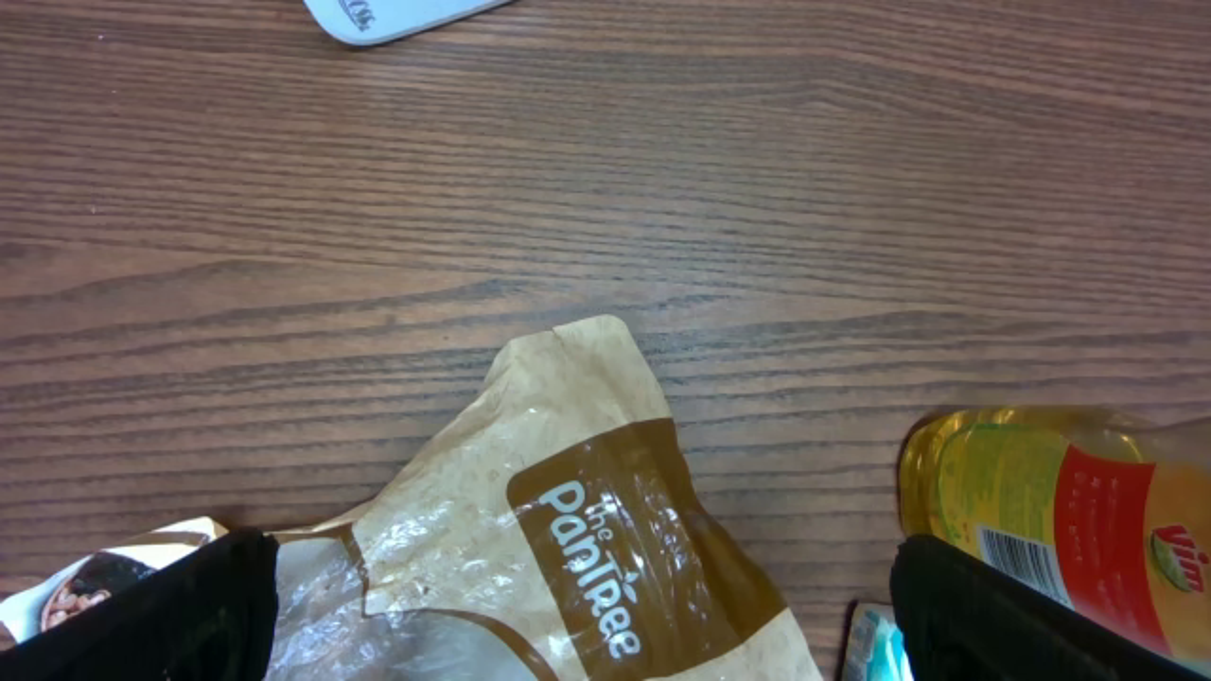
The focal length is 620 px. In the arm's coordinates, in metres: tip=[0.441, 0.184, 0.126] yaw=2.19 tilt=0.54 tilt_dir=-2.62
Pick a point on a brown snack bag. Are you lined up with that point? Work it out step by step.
Brown snack bag: pixel (544, 564)
Spot straight below the gripper: (584, 487)
Error right in the picture ≈ -0.011 m
Error up in the picture ≈ -0.023 m
Picture right, in the arm's axes = (cos(yaw), sin(yaw)) = (cos(2.19), sin(2.19)) = (-0.580, 0.814)
Picture up, in the arm's axes = (-sin(yaw), cos(yaw)) = (-0.814, -0.580)
Move = error right * picture right + error up * picture up = -0.011 * (-0.580, 0.814) + (-0.023) * (-0.814, -0.580) = (0.025, 0.004) m
Goal = tip + move = (0.441, 0.184) + (0.025, 0.004) = (0.466, 0.188) m
Distance to move = sqrt(0.025^2 + 0.004^2) = 0.025 m
Lined up (within 0.02 m)? 0.025 >= 0.02, so no
